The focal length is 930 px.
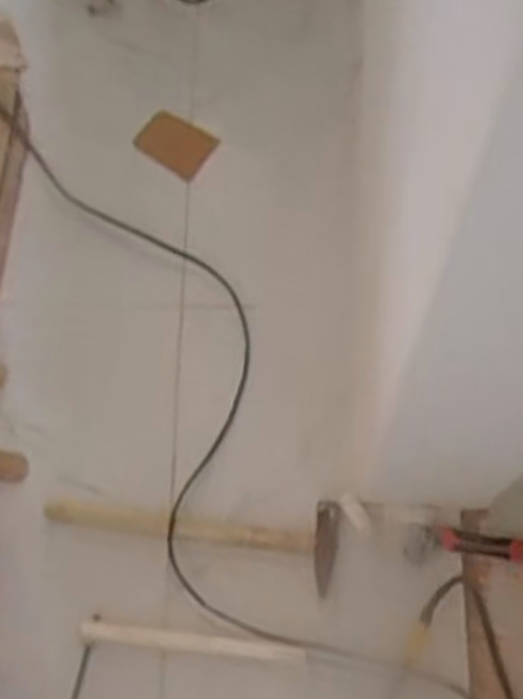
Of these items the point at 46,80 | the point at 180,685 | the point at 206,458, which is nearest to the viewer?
the point at 180,685

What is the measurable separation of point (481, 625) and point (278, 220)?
21.74 inches

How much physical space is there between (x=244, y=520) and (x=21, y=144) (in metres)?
0.583

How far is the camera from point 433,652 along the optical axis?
992 mm

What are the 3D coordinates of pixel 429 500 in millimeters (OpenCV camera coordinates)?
(192, 172, 1059)

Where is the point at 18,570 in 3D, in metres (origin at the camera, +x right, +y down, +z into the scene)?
(-0.268, 0.244, 1.040)

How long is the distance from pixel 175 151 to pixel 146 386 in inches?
13.42

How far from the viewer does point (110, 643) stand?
0.996 meters

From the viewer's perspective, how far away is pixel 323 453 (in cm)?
110.3

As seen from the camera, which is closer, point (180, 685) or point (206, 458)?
point (180, 685)

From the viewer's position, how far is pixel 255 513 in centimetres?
106.7

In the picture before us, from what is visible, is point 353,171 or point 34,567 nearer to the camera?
point 34,567

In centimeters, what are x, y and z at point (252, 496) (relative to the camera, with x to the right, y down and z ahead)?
(-1.0, 16.9, 107.6)

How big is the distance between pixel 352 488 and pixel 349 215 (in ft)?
1.128

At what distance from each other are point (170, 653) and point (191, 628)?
33 mm

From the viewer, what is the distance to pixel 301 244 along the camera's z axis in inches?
47.24

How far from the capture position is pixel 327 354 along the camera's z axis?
1.144m

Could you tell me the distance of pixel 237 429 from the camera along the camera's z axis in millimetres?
1116

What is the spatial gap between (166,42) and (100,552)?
2.428 ft

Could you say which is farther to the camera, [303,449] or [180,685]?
[303,449]

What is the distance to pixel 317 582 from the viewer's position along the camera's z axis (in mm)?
1027

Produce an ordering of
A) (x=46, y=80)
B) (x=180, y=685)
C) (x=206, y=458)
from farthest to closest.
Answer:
(x=46, y=80) → (x=206, y=458) → (x=180, y=685)

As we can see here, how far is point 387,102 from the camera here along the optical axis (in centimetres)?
104.0
